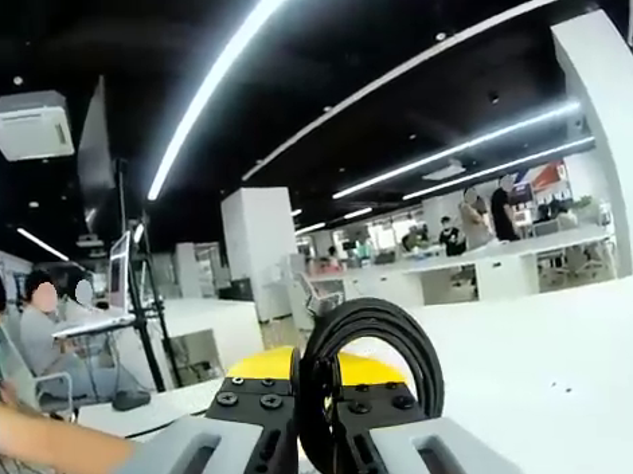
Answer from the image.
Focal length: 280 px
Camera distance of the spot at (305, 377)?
0.10 meters

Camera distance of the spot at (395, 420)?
0.06 meters

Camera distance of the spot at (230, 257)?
5.22 meters

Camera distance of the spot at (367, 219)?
4.98 meters

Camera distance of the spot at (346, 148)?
4.28 meters

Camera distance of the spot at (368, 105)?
3.17 meters

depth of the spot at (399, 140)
4.12 meters

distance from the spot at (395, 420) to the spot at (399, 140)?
4.53 meters

